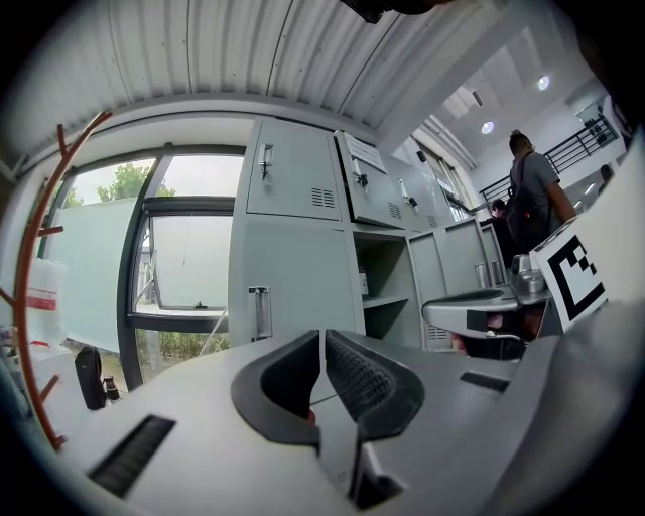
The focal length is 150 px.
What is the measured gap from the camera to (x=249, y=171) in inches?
14.53

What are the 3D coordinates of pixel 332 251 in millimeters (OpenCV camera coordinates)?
(24, -13, 397)

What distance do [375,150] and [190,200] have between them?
4.213 ft

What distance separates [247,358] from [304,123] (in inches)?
69.28

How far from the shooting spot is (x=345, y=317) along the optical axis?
361 millimetres

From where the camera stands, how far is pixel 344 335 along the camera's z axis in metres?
0.095

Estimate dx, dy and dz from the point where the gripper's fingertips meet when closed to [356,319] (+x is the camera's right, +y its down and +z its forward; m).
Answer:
(0.077, 0.111, 0.260)

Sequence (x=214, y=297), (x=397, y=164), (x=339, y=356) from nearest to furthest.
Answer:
1. (x=339, y=356)
2. (x=397, y=164)
3. (x=214, y=297)

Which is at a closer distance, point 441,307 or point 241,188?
point 441,307

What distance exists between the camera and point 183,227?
0.948 meters

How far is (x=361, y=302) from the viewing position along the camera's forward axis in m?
0.388

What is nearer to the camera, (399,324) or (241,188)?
(241,188)

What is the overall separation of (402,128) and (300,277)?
187.5cm

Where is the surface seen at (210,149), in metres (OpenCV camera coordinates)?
(-1.081, -1.024, 1.080)

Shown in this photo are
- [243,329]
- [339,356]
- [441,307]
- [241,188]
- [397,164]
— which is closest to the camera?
[339,356]

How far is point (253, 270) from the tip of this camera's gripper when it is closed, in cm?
25.7

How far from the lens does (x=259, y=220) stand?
1.136 feet

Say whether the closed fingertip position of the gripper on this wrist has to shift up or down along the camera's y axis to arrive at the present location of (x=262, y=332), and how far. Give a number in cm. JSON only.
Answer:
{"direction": "down", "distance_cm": 10.0}

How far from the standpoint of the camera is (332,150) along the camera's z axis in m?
0.517

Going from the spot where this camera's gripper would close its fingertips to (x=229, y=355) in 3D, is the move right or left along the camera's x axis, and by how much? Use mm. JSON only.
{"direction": "left", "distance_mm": 56}

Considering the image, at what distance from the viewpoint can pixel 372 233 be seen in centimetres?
47.0

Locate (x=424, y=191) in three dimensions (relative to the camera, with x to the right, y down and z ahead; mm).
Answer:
(565, -358, 718)

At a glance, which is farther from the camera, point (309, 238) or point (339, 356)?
point (309, 238)

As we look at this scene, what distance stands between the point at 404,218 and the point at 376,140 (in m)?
1.477

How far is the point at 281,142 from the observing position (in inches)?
17.26

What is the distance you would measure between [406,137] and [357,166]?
153.5 centimetres

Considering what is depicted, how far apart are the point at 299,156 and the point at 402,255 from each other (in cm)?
52.1
